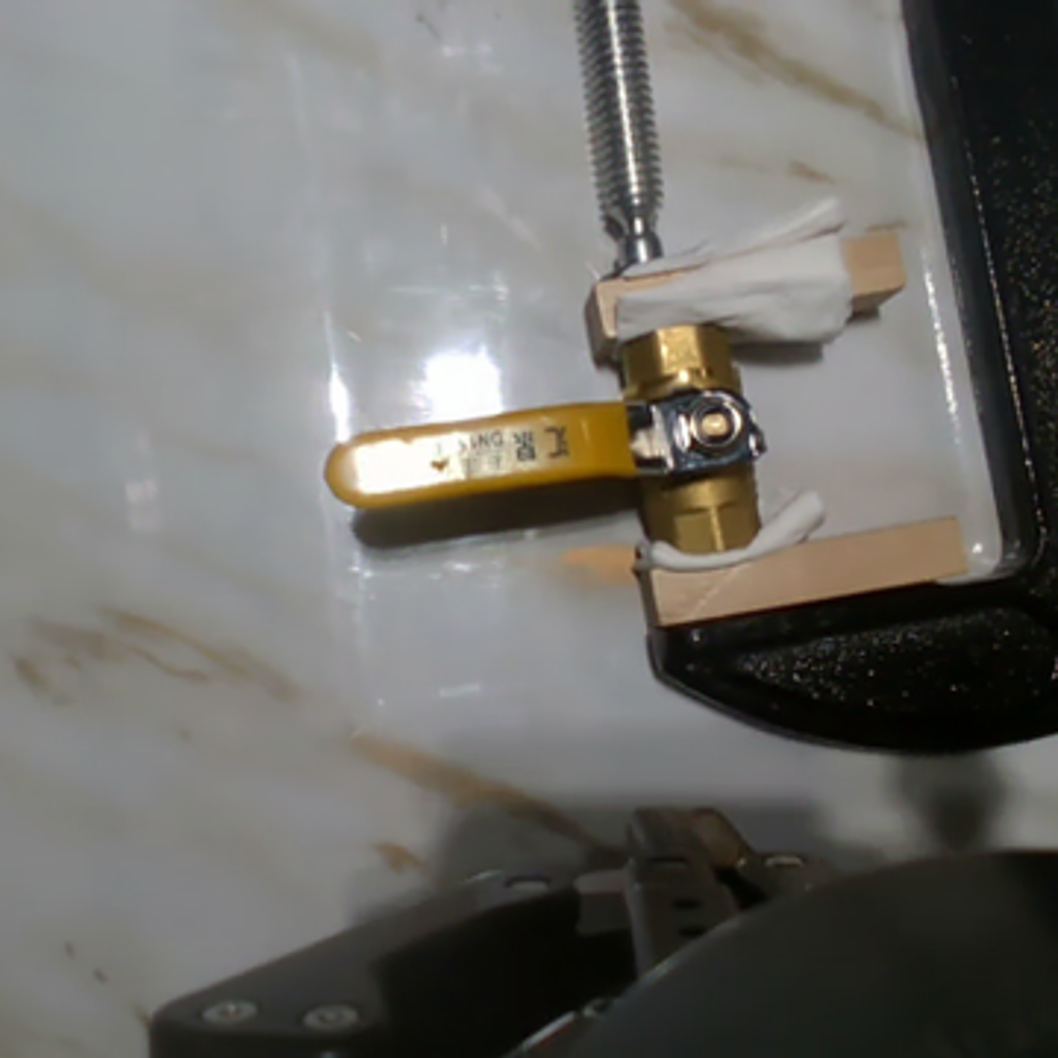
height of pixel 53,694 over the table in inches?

Approx. 0.0 inches

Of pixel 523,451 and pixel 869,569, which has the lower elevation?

Pixel 869,569

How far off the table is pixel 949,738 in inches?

Approx. 0.7 inches

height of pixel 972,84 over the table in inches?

Approx. 0.6 inches

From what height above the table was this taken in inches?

Approx. 13.8 inches

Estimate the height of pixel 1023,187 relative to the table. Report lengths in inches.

Approx. 0.7 inches

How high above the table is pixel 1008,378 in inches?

Approx. 0.7 inches

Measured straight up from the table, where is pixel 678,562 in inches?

Approx. 1.2 inches

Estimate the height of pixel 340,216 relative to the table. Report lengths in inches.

Approx. 0.0 inches

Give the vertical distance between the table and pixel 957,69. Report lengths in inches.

Approx. 0.6 inches

